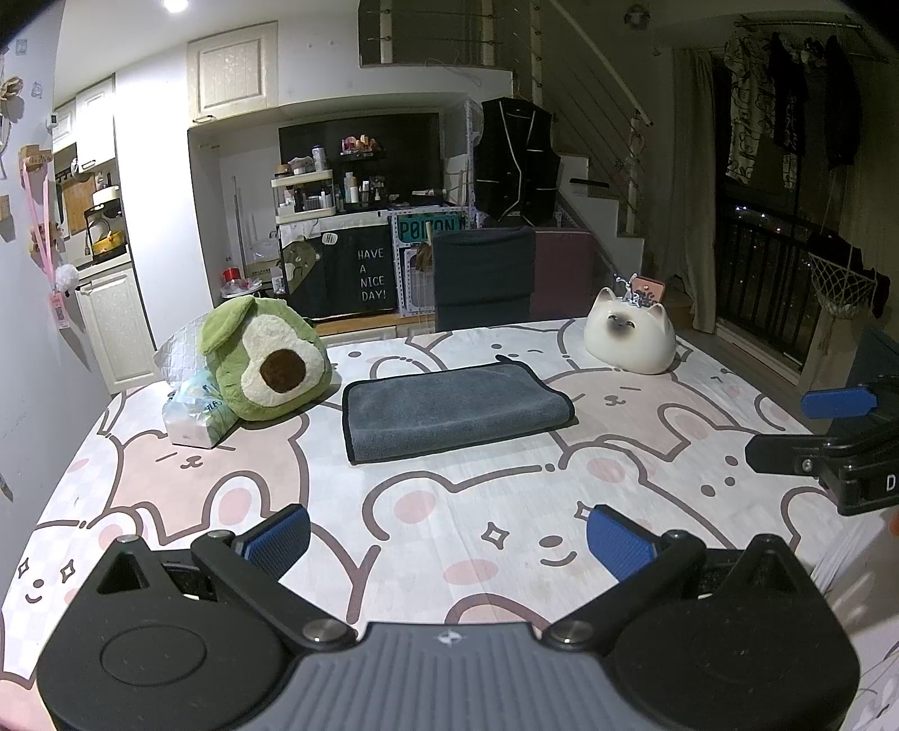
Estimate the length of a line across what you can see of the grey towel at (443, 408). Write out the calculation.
Real size ≈ 30.2 cm
Endpoints: (343, 426), (552, 389)
Apparent size = √((552 - 343)² + (426 - 389)²) = 212 px
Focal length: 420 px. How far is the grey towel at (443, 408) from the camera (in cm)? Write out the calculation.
Depth = focal length · real size / apparent size = 420 · 30.2 / 212 = 59.8 cm
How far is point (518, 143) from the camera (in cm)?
186.3
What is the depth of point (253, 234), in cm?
221.8
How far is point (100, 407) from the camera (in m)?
0.950
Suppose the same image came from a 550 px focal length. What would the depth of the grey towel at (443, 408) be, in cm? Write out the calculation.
Depth = focal length · real size / apparent size = 550 · 30.2 / 212 = 78.3 cm
